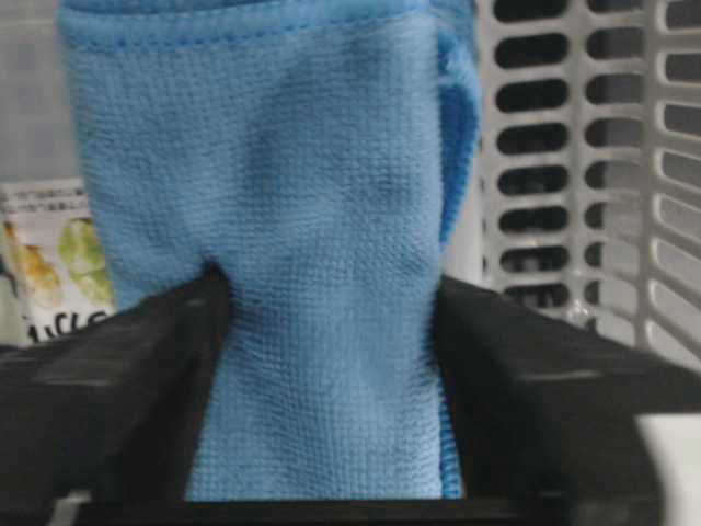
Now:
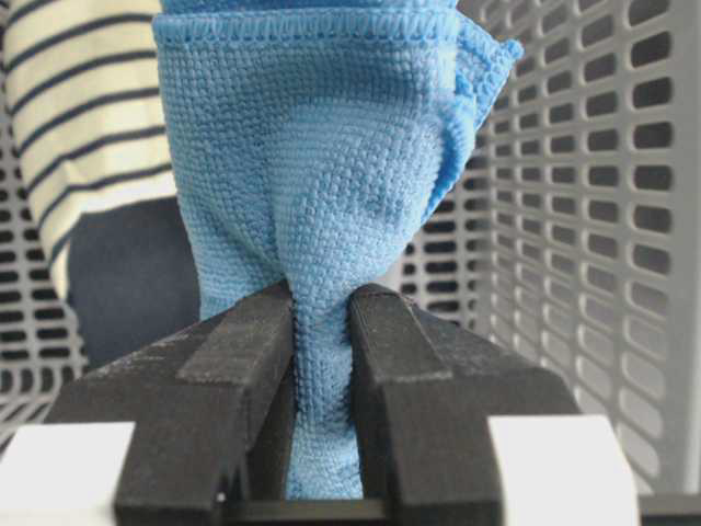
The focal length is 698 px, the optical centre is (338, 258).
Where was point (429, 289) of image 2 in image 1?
[499, 270]
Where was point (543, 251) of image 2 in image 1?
out of view
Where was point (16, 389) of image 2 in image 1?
out of view
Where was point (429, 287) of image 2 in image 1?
[499, 265]
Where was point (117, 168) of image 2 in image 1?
out of view
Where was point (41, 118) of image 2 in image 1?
out of view
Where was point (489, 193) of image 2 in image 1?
[654, 73]
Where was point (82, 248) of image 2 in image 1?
out of view
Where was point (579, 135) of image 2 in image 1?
out of view
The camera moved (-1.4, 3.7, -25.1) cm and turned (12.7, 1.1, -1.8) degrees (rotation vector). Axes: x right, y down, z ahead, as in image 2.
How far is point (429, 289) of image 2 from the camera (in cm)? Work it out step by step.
Match in image 1: (499, 270)
Lens distortion: small
Corrected for the turn = (499, 270) rotated by (-12.7, -1.1, 1.8) degrees = (487, 433)
Disparity in y = 433 - 289 = 144 px
Pixels from centre = 433 - 258 = 175 px
Depth = (focal length * move down - pixels from centre * move ahead) / disparity = (698 * 3.7 - 175 * (-25.1)) / 144 = (2582.6 - (-4392.5)) / 144 = 6975.1 / 144 = 48.4 cm
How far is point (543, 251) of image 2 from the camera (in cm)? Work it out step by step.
Match in image 1: out of view, so can't triangulate
Estimated depth ≈ 37.2 cm
